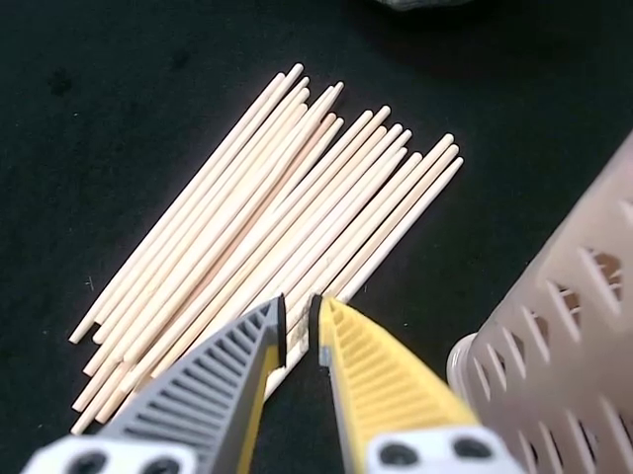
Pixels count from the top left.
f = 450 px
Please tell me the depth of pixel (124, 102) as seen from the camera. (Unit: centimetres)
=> Close to 28.6 centimetres.
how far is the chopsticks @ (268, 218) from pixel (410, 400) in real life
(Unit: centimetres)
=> Looks like 14.6 centimetres.
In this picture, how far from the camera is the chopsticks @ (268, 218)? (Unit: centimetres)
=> 23.1 centimetres.
